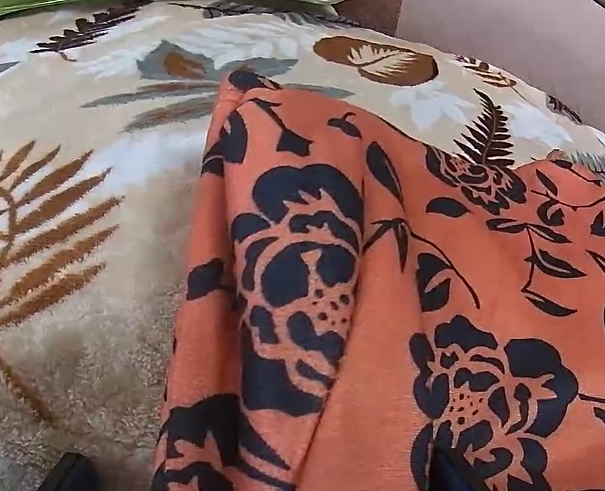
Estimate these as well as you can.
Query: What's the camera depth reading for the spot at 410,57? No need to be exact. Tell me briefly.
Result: Looks like 42cm.
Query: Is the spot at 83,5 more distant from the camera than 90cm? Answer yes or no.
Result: No
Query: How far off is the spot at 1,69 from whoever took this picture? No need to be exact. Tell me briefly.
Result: It's roughly 27cm from the lens.
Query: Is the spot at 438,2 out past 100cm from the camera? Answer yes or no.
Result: No
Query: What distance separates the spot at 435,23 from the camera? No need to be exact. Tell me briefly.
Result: I'd estimate 50cm.
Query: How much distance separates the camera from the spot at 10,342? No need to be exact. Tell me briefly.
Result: About 11cm from the camera.
